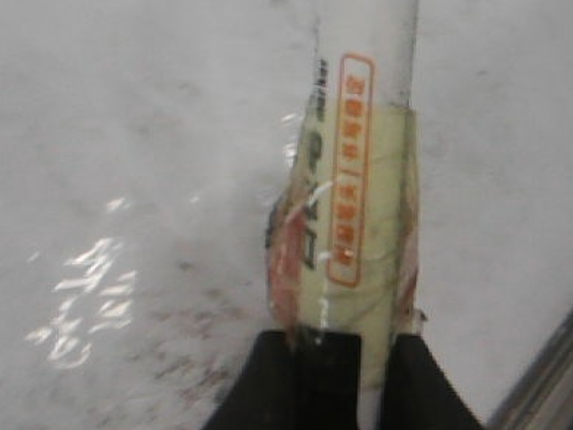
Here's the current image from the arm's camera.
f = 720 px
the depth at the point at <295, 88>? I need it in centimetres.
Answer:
17.5 cm.
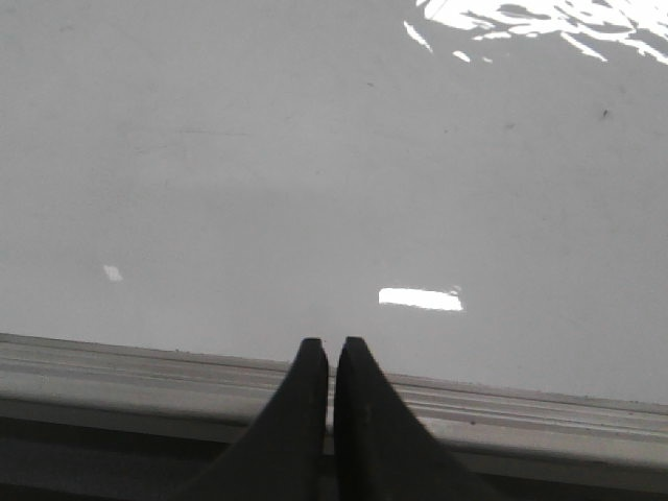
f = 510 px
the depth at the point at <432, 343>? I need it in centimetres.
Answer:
17.1 cm.
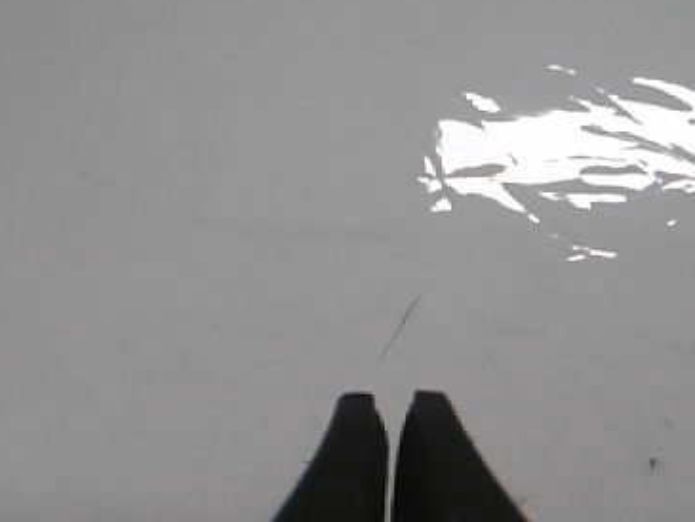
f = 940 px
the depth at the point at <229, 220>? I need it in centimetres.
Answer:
23.9 cm.
